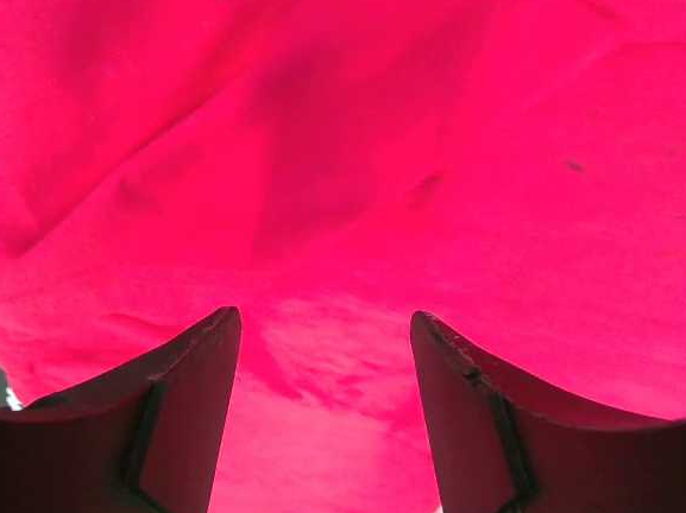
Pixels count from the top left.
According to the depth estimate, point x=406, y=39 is 14 cm from the camera.
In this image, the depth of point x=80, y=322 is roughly 19 cm.
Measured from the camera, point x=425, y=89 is 14 cm away.
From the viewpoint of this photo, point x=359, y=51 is 14 cm away.
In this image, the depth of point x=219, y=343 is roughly 12 cm.
